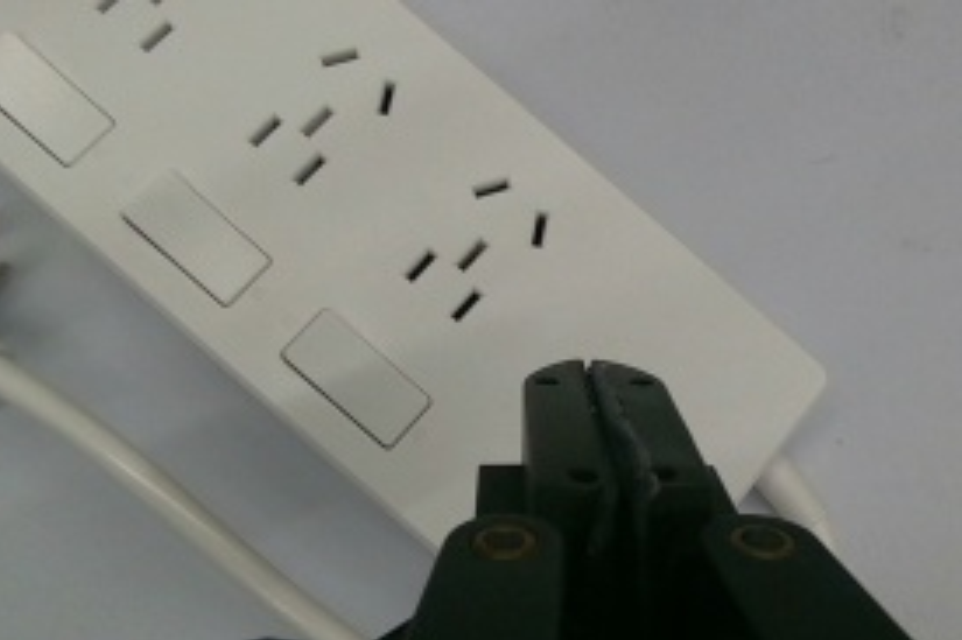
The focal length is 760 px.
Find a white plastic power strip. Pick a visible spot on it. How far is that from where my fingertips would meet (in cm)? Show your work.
Where the fingertips would meet: pixel (603, 433), depth ~ 11.2 cm
White plastic power strip: pixel (295, 166), depth ~ 16.0 cm
Ahead = object depth - fingertip depth = 16.0 - 11.2 = 4.8 cm
Right of the fingertips ~ -6.1 cm
Down from the fingertips ~ -5.6 cm
Straight-line distance = sqrt(ahead**2 + right**2 + down**2) = sqrt(4.8**2 + (-6.1)**2 + (-5.6)**2) = 9.6 cm
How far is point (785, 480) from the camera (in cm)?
17.3
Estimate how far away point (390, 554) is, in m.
0.174
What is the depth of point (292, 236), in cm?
15.8
